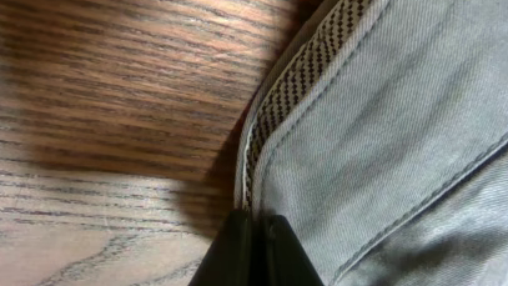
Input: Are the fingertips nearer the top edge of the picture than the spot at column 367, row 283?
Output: yes
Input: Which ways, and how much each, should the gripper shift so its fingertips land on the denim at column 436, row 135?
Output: 5.5 centimeters right; 0.4 centimeters up; 3.4 centimeters forward
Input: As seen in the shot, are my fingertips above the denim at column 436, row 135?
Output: no
